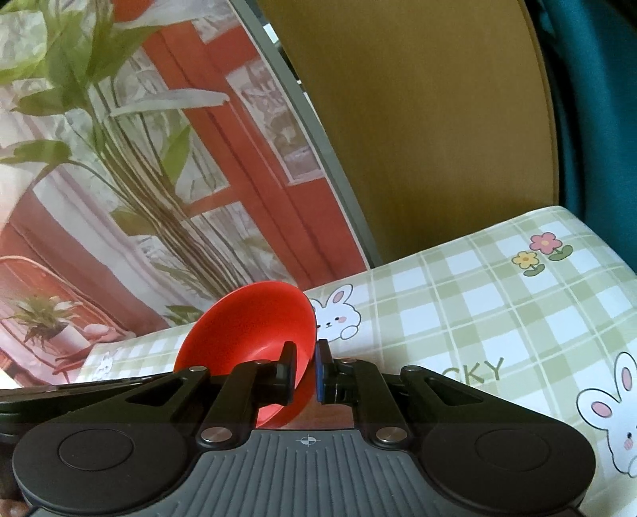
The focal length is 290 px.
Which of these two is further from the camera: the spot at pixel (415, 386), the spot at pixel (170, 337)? the spot at pixel (170, 337)
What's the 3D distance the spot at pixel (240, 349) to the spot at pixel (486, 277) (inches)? 9.7 in
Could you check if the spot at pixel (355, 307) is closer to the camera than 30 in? yes
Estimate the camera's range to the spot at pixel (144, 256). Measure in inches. 16.3 in
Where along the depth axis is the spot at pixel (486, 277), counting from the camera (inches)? 10.5 in
